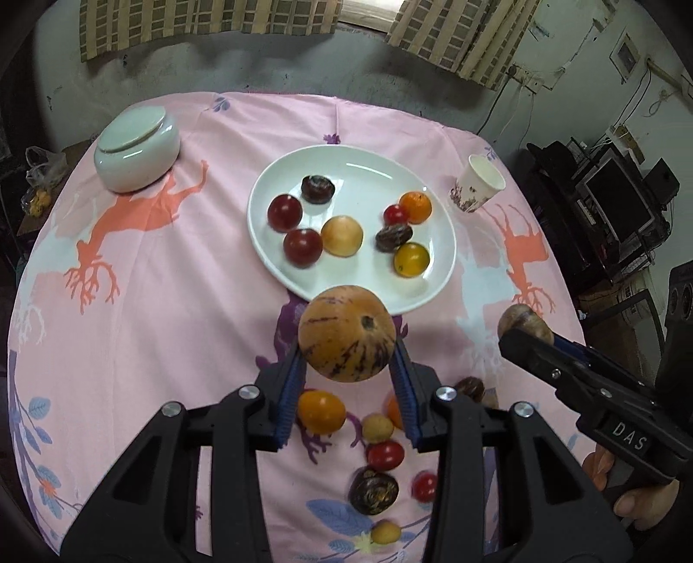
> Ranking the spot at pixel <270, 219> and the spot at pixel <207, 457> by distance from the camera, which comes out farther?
Between the spot at pixel <207, 457> and the spot at pixel <270, 219>, the one that lies farther from the camera is the spot at pixel <270, 219>.
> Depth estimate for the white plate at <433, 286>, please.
Seen from the camera, the white plate at <433, 286> lies at a depth of 28.5 cm.
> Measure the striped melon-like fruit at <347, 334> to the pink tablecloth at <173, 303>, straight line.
The 3D distance between the striped melon-like fruit at <347, 334> and the pink tablecloth at <173, 303> comes to 21.6 cm.
